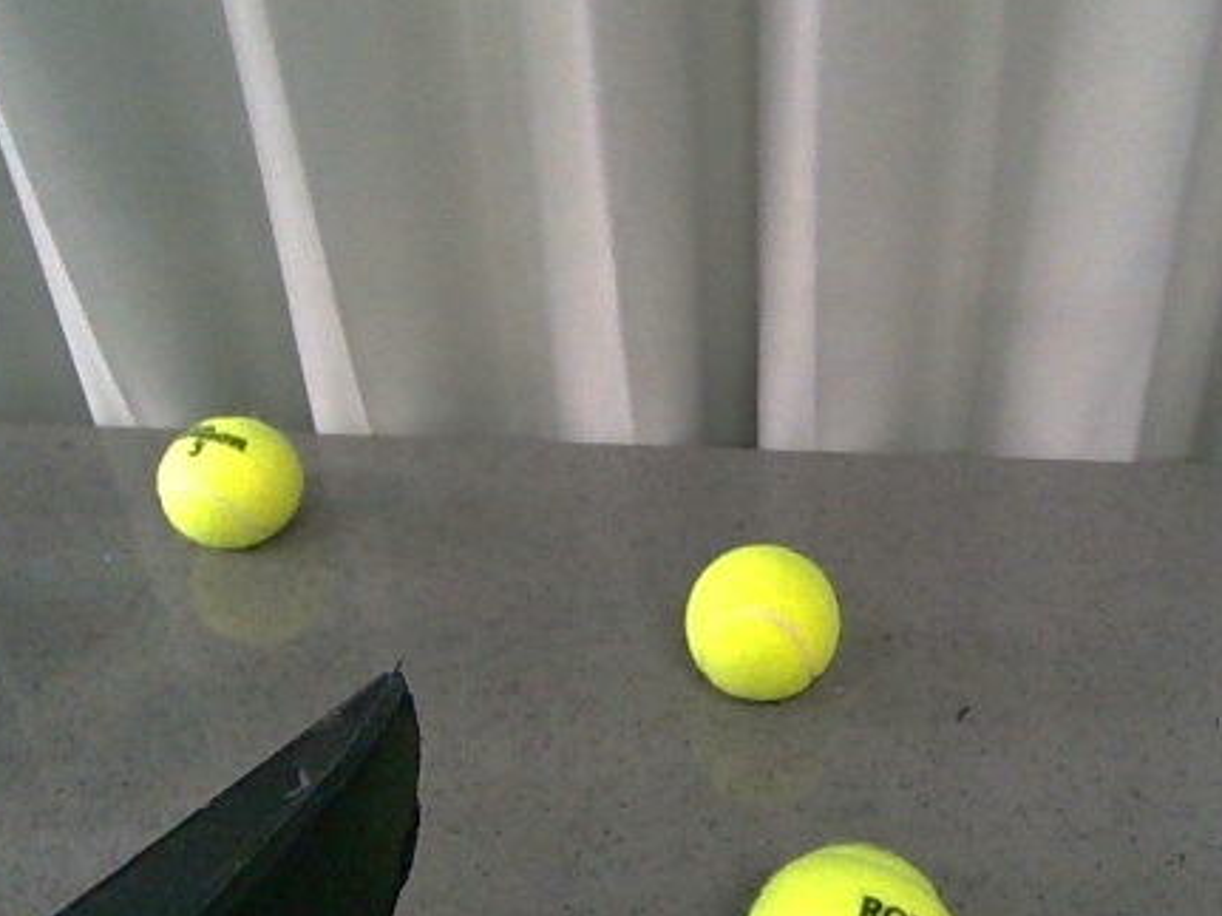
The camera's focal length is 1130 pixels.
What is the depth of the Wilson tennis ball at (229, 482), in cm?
60.0
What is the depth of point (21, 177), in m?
0.619
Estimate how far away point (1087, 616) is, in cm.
56.8
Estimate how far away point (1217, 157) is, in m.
0.630
